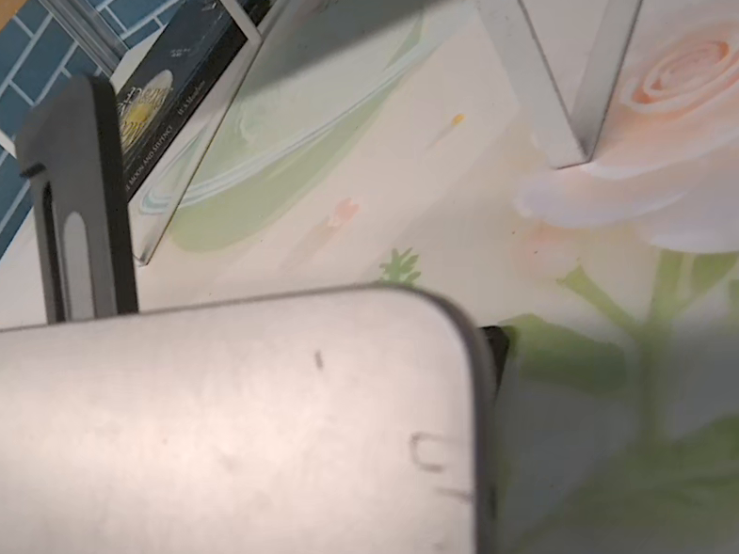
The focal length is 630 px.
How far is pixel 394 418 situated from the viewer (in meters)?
0.06

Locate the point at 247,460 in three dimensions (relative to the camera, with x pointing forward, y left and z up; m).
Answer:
(0.066, 0.013, -0.018)

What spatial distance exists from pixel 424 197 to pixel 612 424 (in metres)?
0.14

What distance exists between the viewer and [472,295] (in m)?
0.25

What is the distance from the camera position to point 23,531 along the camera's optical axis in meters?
0.08

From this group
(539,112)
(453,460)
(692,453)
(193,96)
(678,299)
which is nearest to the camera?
(453,460)

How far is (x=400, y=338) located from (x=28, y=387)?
0.05m

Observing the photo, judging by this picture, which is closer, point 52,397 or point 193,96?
point 52,397

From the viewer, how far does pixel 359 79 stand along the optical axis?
15.87 inches

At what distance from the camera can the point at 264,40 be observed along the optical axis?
0.54 metres

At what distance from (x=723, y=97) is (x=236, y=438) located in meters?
0.23

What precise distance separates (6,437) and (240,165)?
0.36 meters

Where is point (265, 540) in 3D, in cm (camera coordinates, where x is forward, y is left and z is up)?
(6.4, 1.1, -2.6)

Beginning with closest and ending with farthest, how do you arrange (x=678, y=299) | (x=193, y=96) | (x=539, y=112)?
1. (x=678, y=299)
2. (x=539, y=112)
3. (x=193, y=96)

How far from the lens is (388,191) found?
12.62 inches

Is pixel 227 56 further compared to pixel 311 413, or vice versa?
pixel 227 56

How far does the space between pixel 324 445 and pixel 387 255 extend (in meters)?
0.23

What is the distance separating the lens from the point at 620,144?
0.26m

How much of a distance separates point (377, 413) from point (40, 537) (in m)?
0.05

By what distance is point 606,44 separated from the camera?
29.5cm

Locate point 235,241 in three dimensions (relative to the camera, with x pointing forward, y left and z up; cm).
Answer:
(37.5, 7.9, 1.9)

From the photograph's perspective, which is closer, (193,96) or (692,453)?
(692,453)

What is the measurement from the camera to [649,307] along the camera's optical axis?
212mm
